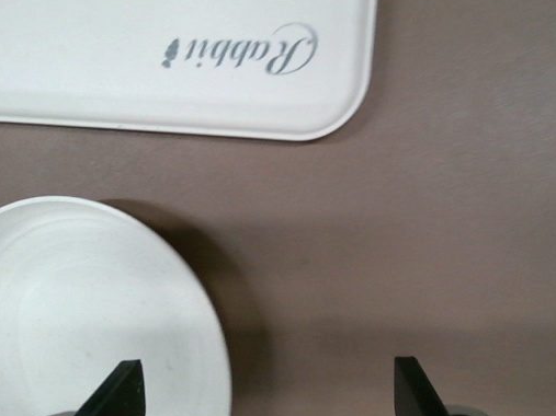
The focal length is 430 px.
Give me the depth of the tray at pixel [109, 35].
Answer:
24.7 centimeters
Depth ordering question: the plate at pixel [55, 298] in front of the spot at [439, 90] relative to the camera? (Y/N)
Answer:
N
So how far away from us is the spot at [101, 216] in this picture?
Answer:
23.6 centimeters
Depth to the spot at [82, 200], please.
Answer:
22.5 centimeters
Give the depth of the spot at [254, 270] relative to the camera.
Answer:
23.8 centimeters
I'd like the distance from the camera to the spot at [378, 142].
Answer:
21.8 centimeters
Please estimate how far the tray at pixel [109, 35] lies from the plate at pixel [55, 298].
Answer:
16.0 centimeters
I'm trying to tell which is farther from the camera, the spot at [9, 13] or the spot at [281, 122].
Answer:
the spot at [9, 13]
